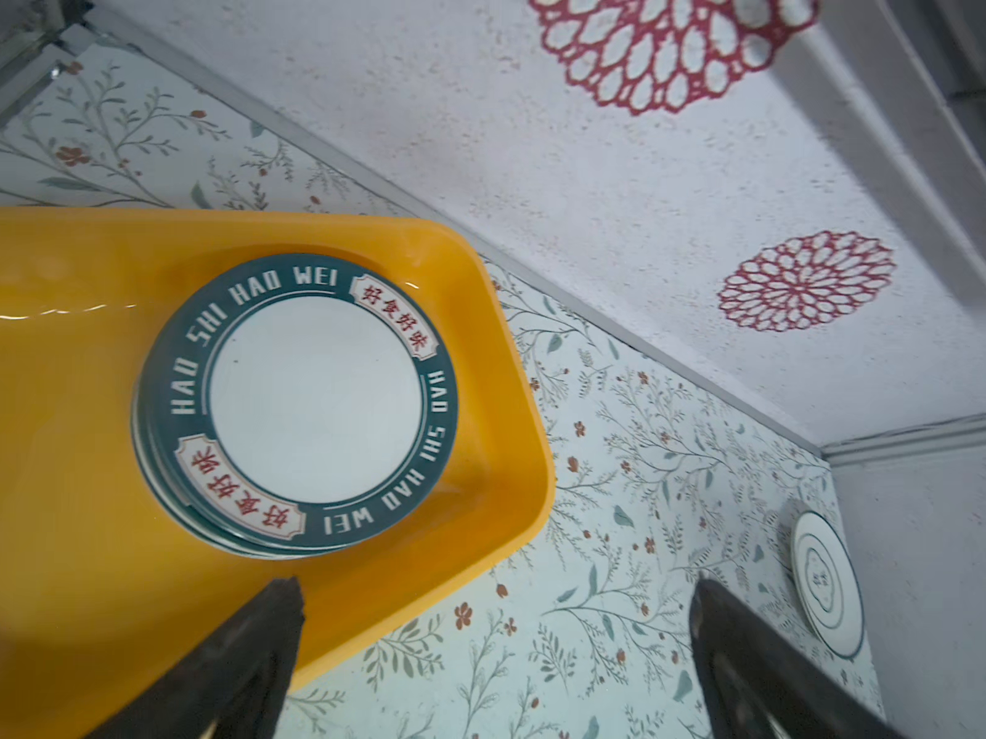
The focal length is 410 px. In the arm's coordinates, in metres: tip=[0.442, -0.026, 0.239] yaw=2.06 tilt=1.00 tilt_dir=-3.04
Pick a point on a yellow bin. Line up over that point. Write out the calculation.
Yellow bin: pixel (82, 591)
Going straight down, the gripper lands at: (309, 581)
Error right in the image ≈ -0.114 m
Error up in the image ≈ -0.003 m
Image right, in the arm's axes = (cos(yaw), sin(yaw)) = (cos(2.06), sin(2.06)) = (-0.470, 0.883)
Image up, in the arm's axes = (-sin(yaw), cos(yaw)) = (-0.883, -0.470)
Move = error right × image right + error up × image up = -0.114 × (-0.470, 0.883) + (-0.003) × (-0.883, -0.470) = (0.056, -0.099) m
Target = tip + move = (0.442, -0.026) + (0.056, -0.099) = (0.498, -0.125) m
Distance to move = √(0.056² + (-0.099)²) = 0.114 m
Lined up already (within 0.02 m)? 0.114 ≥ 0.02, so no
